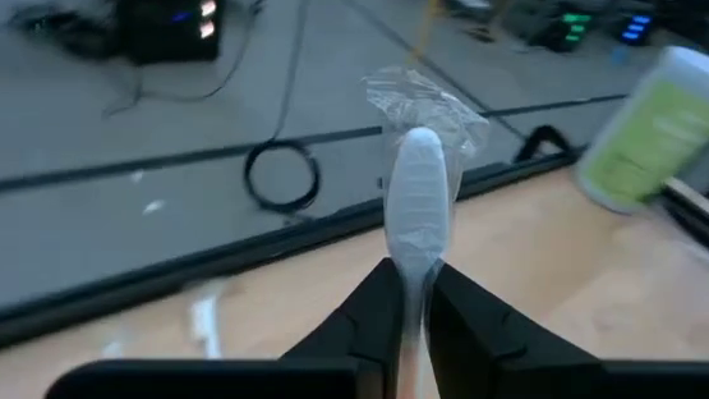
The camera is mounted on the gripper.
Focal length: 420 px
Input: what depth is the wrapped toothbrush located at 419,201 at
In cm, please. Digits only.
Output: 9.6
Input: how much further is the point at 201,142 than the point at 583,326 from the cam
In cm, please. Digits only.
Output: 141.0
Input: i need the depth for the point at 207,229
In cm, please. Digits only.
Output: 147.3
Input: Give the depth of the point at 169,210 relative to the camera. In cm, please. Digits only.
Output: 149.3
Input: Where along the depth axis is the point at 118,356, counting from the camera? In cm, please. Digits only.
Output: 28.0
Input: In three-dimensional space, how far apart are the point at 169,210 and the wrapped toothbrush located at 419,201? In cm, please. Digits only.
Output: 155.2
